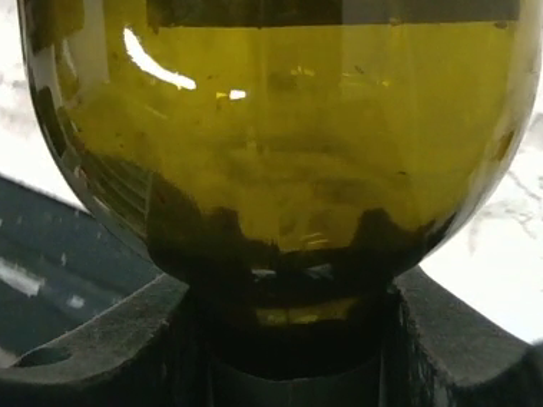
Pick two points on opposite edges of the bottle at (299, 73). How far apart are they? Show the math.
Actual size ~ 7.6 cm
Edges: (29, 73), (537, 73)
Apparent size = 537 - 29 = 508 px
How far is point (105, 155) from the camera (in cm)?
8.5
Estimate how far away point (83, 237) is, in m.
0.422
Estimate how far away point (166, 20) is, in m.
0.075
